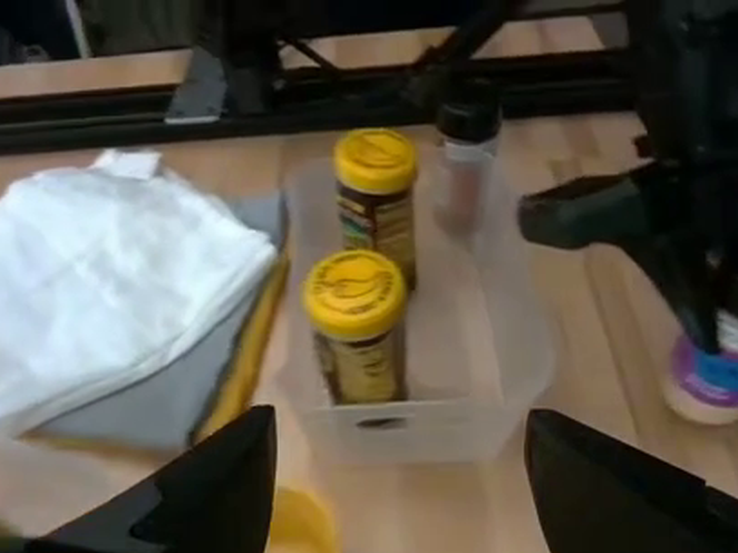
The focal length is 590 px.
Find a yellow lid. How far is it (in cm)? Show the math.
Position in the image: (354, 283)
Edges: (303, 295), (405, 295)
Size in pixels = 405 − 303 = 102 px
Real size ≈ 4.9 cm
Distance from the camera = focal length × real size ÷ size in pixels = 590 × 4.9 ÷ 102 = 28.3 cm
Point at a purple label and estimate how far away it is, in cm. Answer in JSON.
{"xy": [724, 378], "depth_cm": 29.6}
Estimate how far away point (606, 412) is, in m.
0.35
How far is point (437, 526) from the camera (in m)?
0.32
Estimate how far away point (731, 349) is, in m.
0.28
